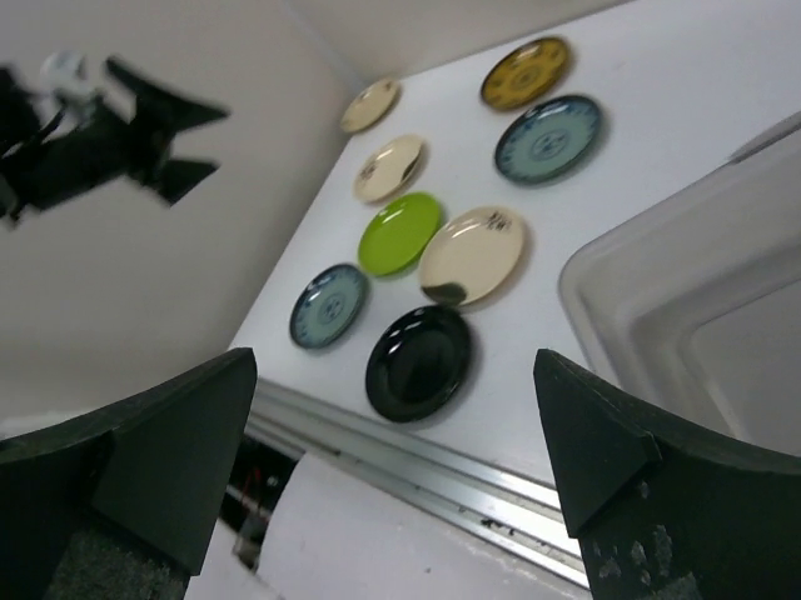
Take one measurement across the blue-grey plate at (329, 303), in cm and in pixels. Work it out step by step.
True size ≈ 14.8 cm
Opposite edges: (297, 344), (357, 269)
Size in the image = √((357 − 297)² + (344 − 269)²) = 96 px
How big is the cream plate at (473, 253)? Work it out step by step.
True size ≈ 15.0 cm
Opposite edges: (430, 296), (514, 212)
Size in the image = √((514 − 430)² + (296 − 212)²) = 119 px
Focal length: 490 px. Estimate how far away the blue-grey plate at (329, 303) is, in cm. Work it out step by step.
Distance from the camera = focal length × true size ÷ size in the image = 490 × 14.8 ÷ 96 = 75.5 cm
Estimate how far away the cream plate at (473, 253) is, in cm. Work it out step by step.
Distance from the camera = focal length × true size ÷ size in the image = 490 × 15.0 ÷ 119 = 61.8 cm
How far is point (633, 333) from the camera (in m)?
0.452
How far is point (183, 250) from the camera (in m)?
0.885
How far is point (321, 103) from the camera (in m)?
1.080
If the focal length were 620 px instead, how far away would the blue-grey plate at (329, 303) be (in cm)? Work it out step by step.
Distance from the camera = focal length × true size ÷ size in the image = 620 × 14.8 ÷ 96 = 95.6 cm
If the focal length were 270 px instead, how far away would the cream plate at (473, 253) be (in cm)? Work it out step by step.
Distance from the camera = focal length × true size ÷ size in the image = 270 × 15.0 ÷ 119 = 34.0 cm
